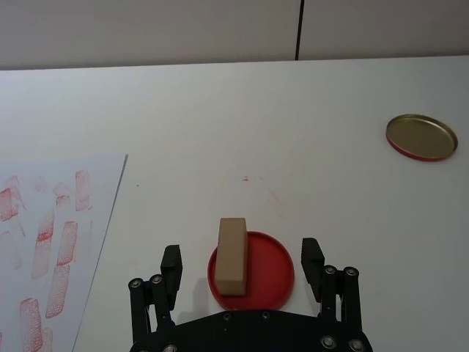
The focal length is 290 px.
**Question:** will need to grip the stamp, how wide is it
Use cm. A rough figure will do. Number only.
**Answer:** 2

**Question:** Do you think the stamp or the round gold lid is closer to the camera?
**Answer:** stamp

**Question:** how long the stamp is? Use cm. A rough figure will do. Number only.
**Answer:** 5

